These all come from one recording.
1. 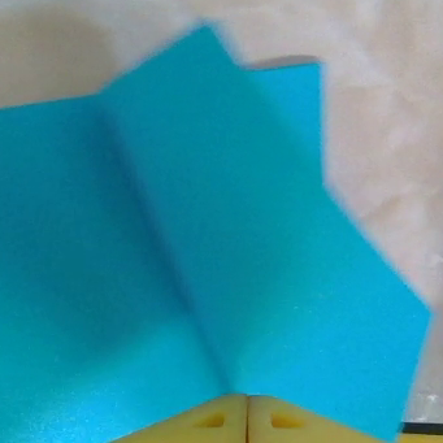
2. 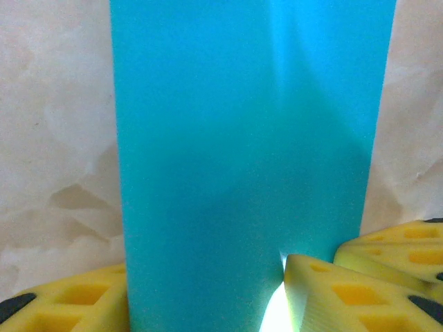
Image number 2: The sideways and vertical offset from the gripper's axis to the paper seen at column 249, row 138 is 8 mm to the right and 48 mm up.
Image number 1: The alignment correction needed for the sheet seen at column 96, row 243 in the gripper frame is 28 mm to the left and 29 mm up.
